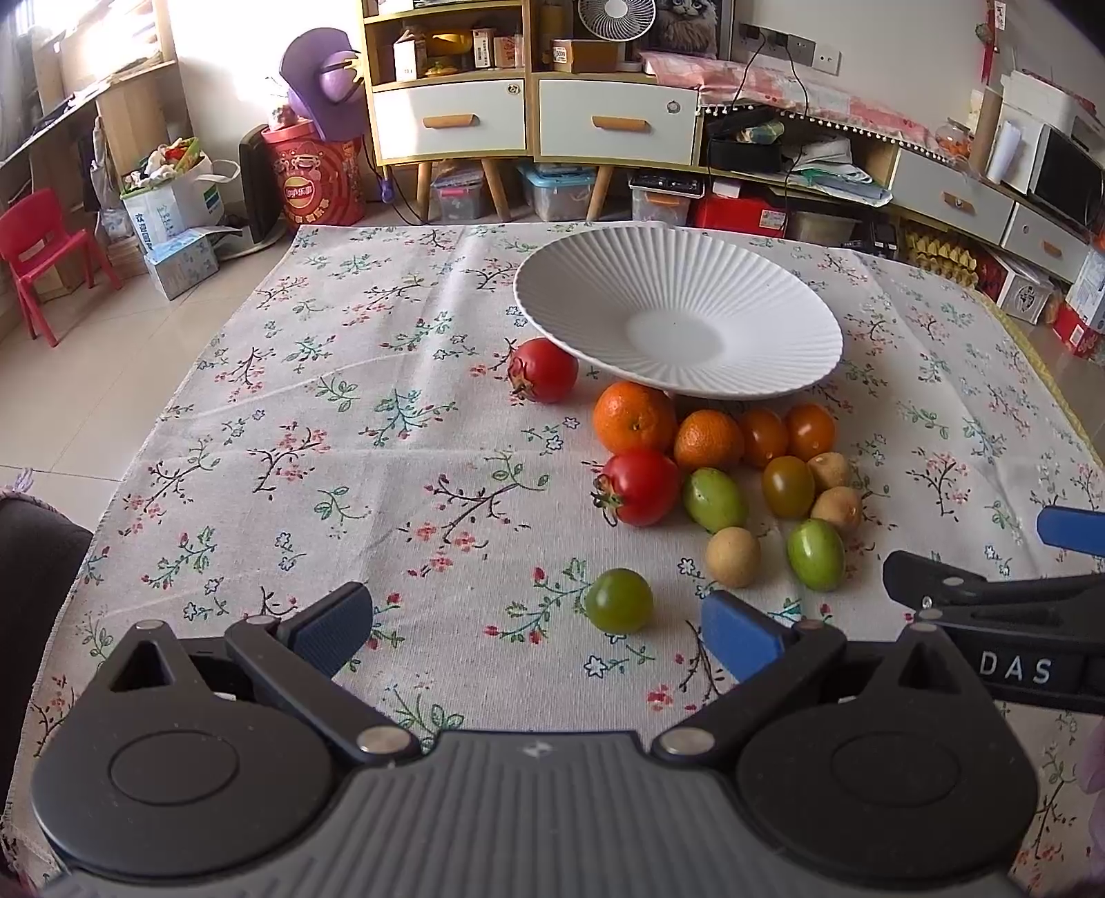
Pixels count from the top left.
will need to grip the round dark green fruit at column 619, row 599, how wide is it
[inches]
About 1.1 inches
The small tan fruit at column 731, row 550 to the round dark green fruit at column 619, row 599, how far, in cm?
About 5.5 centimetres
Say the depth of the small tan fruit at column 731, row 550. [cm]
About 21.1 centimetres
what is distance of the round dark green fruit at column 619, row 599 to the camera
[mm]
About 199 millimetres
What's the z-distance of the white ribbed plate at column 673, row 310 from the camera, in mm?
About 346 millimetres
